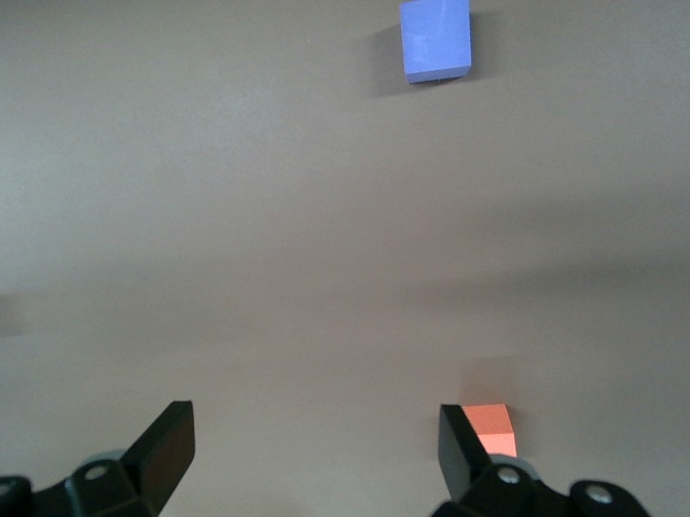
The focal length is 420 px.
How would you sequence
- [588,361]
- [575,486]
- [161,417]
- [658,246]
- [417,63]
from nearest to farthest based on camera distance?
1. [575,486]
2. [161,417]
3. [417,63]
4. [658,246]
5. [588,361]

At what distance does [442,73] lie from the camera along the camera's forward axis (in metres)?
0.40

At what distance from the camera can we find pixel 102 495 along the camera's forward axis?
99mm

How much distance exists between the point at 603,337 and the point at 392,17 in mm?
425

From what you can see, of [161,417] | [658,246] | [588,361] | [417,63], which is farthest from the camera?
[588,361]

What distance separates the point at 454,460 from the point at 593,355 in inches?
17.49

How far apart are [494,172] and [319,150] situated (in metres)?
0.20

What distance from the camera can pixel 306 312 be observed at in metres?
0.53

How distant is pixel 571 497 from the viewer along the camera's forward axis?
9.7 cm

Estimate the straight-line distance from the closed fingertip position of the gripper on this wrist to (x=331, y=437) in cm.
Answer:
45.3

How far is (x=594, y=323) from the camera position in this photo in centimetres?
47.6

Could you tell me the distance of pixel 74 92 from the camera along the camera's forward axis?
0.50 m

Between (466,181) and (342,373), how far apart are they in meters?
0.29

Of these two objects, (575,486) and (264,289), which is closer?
(575,486)

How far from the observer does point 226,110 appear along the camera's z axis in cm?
47.9

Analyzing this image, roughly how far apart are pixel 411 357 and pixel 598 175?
0.966ft

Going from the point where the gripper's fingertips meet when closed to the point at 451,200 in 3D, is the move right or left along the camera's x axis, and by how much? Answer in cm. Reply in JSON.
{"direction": "right", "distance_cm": 12.6}

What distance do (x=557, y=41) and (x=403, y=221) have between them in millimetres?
235

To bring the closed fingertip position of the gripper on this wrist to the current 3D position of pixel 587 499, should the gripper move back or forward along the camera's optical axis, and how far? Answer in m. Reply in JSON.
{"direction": "back", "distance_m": 0.070}

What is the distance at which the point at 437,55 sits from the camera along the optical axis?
1.237ft

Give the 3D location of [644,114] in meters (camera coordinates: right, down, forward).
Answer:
(0.296, -0.146, 0.413)

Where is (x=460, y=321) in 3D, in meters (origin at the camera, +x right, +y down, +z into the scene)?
(0.136, 0.074, 0.502)

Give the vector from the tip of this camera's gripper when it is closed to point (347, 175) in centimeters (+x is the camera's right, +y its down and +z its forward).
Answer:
(1.1, -15.7, 31.4)

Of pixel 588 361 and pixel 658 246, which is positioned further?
pixel 588 361

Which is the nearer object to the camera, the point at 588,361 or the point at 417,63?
the point at 417,63

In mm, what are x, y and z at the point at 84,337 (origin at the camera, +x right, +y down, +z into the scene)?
(-381, 112, 599)

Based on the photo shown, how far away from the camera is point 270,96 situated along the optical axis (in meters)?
0.47
